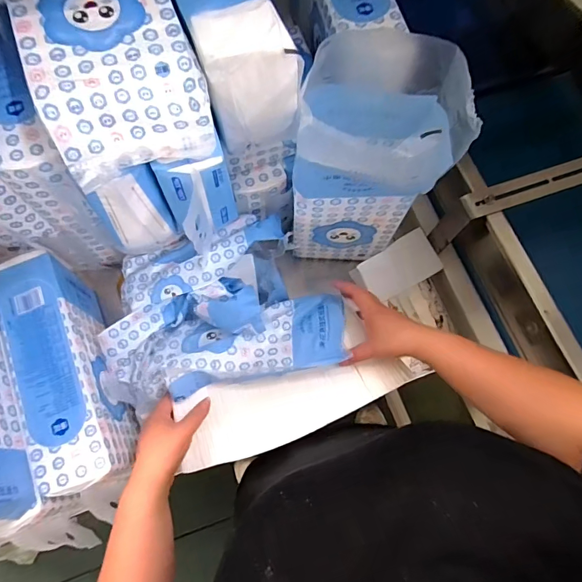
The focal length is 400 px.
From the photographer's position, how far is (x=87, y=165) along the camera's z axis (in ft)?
1.31

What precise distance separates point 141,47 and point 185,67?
0.146 ft

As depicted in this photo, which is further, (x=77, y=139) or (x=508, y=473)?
(x=77, y=139)

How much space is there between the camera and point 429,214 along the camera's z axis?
2.511 feet

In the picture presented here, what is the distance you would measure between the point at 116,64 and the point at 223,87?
10.2 cm

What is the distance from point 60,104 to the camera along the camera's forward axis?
366mm

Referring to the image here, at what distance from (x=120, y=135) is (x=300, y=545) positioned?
1.306 feet

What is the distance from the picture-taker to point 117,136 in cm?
40.3

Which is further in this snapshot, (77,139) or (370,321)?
(370,321)

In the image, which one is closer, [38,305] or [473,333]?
[38,305]

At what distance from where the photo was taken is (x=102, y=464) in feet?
1.54

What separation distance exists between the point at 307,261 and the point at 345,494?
51.9cm

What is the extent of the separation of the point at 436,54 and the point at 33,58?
0.40m

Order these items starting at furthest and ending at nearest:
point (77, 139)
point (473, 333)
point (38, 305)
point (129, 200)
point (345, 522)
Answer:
point (473, 333), point (38, 305), point (129, 200), point (77, 139), point (345, 522)

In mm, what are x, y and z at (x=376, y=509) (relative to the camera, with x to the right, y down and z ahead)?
(57, 146, 268)

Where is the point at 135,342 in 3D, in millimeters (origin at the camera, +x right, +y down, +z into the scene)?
(-238, 79, 604)

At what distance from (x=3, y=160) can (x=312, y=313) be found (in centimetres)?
43.5

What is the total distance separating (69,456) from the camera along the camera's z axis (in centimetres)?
47.3

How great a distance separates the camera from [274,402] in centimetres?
58.4

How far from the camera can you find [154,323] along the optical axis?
614mm

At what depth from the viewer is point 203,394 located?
1.842 feet

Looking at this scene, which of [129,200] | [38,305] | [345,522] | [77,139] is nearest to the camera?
[345,522]

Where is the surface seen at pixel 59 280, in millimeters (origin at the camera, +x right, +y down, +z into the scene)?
(-334, -15, 565)
